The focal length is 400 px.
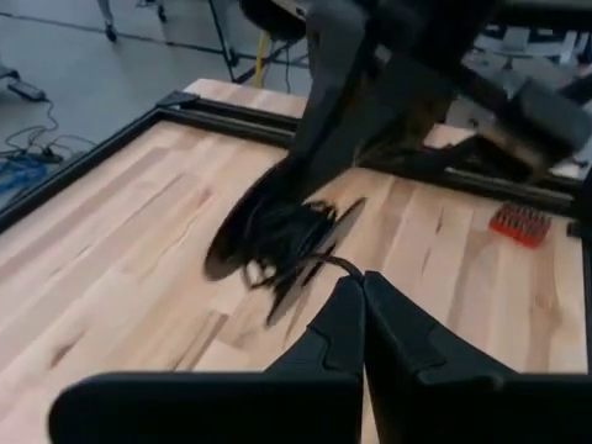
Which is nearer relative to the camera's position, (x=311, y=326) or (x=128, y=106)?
(x=311, y=326)

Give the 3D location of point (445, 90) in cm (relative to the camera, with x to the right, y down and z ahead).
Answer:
(6.1, -5.4, 16.0)

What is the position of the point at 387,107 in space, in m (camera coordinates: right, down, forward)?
(0.039, -0.048, 0.168)

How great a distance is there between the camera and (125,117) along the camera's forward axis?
2.321m

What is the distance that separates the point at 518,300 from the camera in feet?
1.454

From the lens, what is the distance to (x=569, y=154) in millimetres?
154

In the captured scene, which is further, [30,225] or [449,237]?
[30,225]

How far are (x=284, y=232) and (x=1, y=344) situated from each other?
42.6 cm

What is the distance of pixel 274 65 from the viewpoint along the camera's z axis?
2.829m

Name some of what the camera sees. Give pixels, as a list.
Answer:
- thin wire [334, 262]

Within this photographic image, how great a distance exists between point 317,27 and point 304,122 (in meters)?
0.041

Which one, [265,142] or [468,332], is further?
[265,142]

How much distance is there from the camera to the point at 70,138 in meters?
2.180

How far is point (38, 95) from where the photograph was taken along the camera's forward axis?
2514 mm

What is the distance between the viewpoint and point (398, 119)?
17.2cm

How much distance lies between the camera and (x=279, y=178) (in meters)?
0.169

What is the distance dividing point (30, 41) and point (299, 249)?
3.961 m

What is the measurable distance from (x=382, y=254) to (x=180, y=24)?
354.3 centimetres
